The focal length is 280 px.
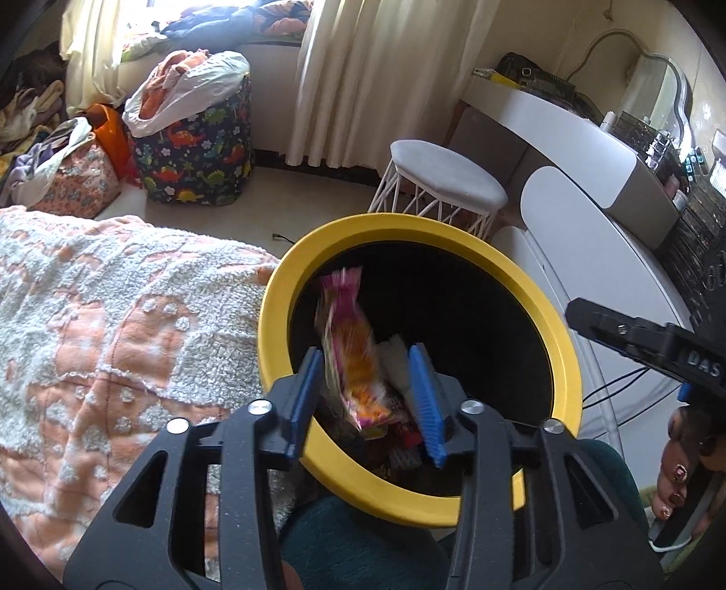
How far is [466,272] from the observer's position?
28.9 centimetres

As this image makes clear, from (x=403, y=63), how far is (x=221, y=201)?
0.922m

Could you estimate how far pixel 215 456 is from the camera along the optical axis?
0.063 meters

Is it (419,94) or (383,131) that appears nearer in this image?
(419,94)

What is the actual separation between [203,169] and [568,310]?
1.078 m

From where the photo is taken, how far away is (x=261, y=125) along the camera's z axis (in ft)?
3.473

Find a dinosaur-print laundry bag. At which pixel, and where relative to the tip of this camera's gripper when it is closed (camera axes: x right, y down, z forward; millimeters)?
[200,141], offset (-550, -535, 604)

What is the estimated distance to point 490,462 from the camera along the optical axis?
0.176 feet

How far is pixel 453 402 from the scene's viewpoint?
0.083m

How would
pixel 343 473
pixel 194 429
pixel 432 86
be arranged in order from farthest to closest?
1. pixel 432 86
2. pixel 343 473
3. pixel 194 429

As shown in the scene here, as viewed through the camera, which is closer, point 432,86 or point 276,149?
point 432,86

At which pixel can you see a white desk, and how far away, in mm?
[567,136], 434 mm

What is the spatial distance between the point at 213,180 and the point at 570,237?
44.01 inches

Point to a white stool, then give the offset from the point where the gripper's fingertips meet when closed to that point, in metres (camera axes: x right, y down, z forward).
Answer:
(447, 182), offset (0.199, -0.284, 0.468)

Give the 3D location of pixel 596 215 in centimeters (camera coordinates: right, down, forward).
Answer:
(44.5, -14.0, 37.9)

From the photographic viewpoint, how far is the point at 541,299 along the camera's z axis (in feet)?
0.804

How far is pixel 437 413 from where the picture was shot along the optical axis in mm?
75

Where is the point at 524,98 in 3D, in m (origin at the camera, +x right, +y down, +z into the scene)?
(0.474, -0.557, 0.570)

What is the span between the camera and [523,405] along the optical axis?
22.4 cm

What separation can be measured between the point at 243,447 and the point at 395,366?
0.986ft
